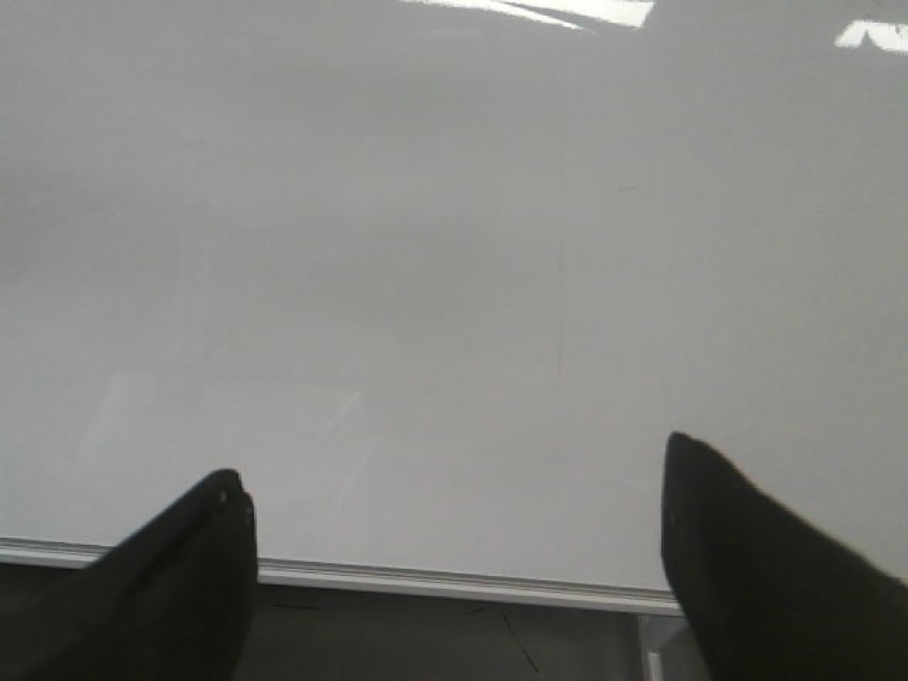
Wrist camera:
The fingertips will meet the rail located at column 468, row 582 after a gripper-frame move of 0.7 centimetres to the right, 23.5 centimetres down and 25.7 centimetres forward.
